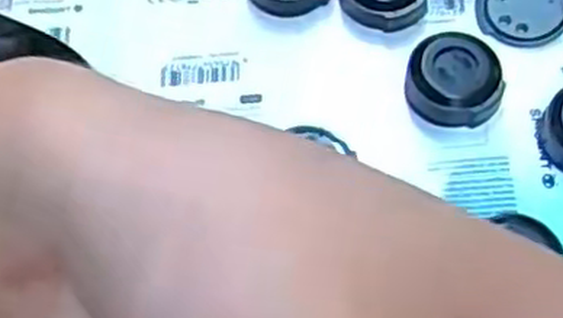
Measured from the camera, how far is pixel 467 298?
112 mm

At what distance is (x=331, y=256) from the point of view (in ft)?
0.35

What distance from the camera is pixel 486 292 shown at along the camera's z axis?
11.3cm

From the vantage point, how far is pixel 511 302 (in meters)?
0.11

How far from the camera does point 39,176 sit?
13.0 cm

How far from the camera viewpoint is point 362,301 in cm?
10.3

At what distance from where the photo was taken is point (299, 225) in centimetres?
10.8

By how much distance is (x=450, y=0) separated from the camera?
1.000 feet

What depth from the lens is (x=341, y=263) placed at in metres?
0.10

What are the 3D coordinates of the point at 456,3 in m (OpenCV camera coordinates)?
(0.060, -0.054, 0.305)

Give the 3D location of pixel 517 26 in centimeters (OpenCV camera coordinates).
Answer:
(7.9, -4.4, 29.3)
